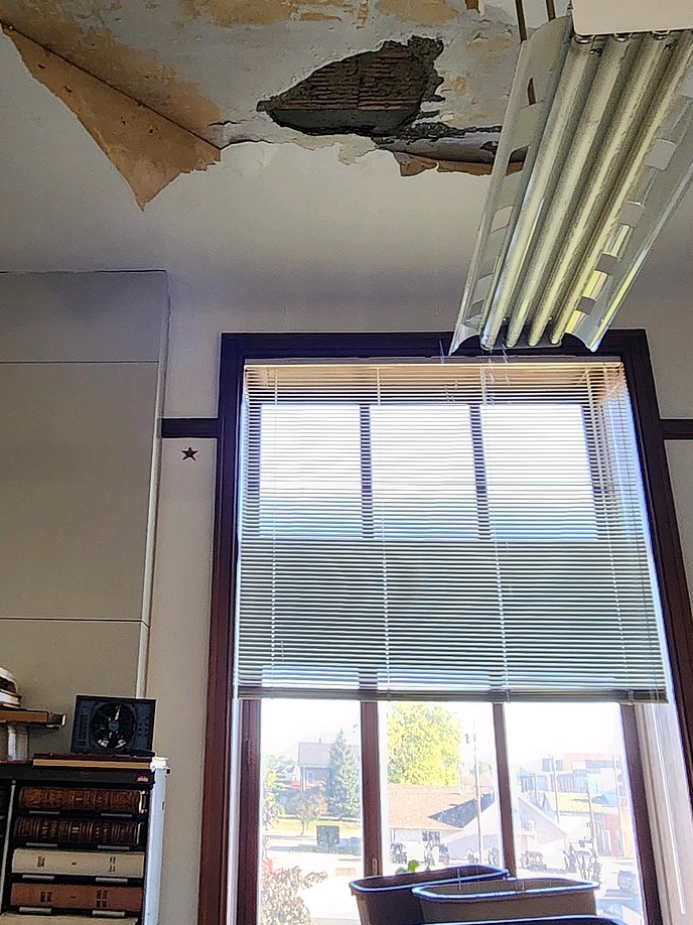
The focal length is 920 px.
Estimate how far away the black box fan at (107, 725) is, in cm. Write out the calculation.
Edge pixels: (72, 725), (154, 725)
Real span ≈ 29.2 cm
Apparent span = 154 − 72 = 82 px
Depth = focal length × real span / apparent span = 920 × 29.2 / 82 = 327.6 cm
